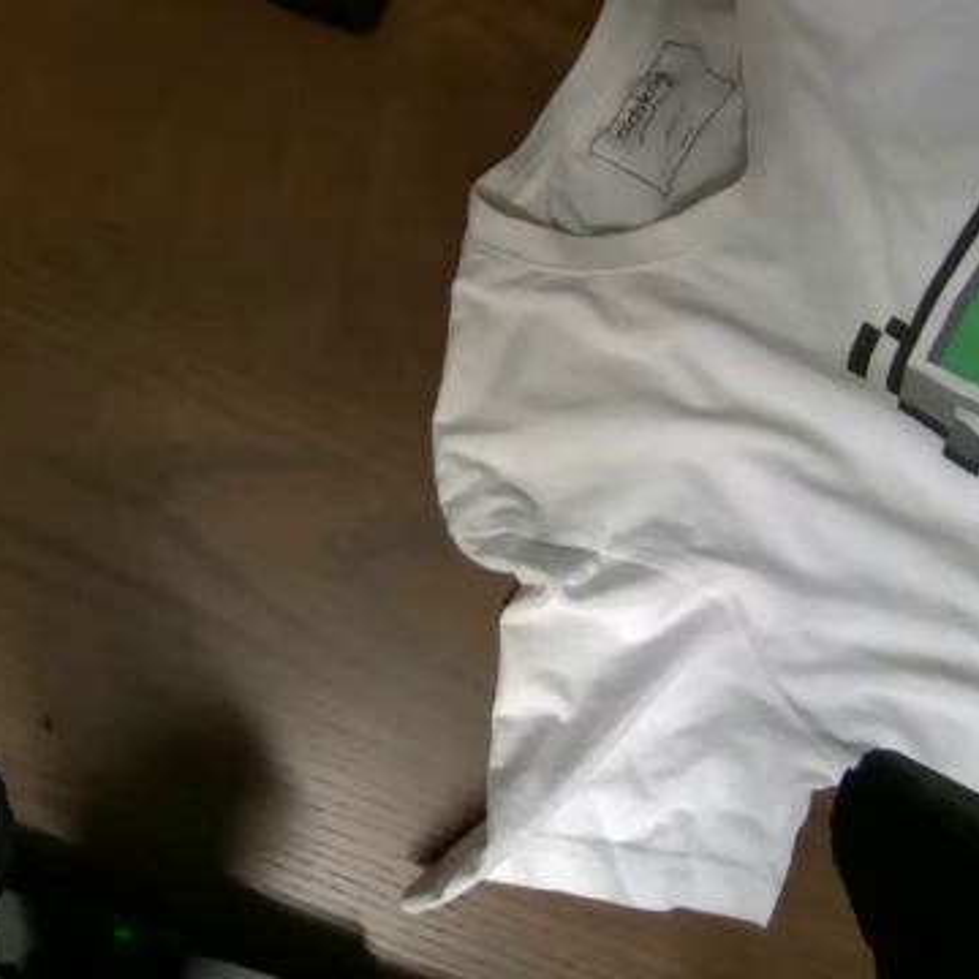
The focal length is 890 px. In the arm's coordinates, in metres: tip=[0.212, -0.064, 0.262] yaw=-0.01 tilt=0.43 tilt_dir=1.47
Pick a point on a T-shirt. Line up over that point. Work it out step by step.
T-shirt: pixel (863, 406)
Spot straight below the gripper: (393, 553)
Gap right in the picture ≈ 0.189 m
Gap up in the picture ≈ 0.062 m
Picture right, in the arm's axes = (cos(yaw), sin(yaw)) = (cos(-0.01), sin(-0.01)) = (1.000, -0.010)
Picture up, in the arm's axes = (-sin(yaw), cos(yaw)) = (0.010, 1.000)
Move = gap right × picture right + gap up × picture up = 0.189 × (1.000, -0.010) + 0.062 × (0.010, 1.000) = (0.190, 0.060) m
Goal = tip + move = (0.212, -0.064) + (0.190, 0.060) = (0.402, -0.004) m
Length of the move = √(0.190² + 0.060²) = 0.199 m
Already lined up (within 0.02 m)? 0.199 ≥ 0.02, so no
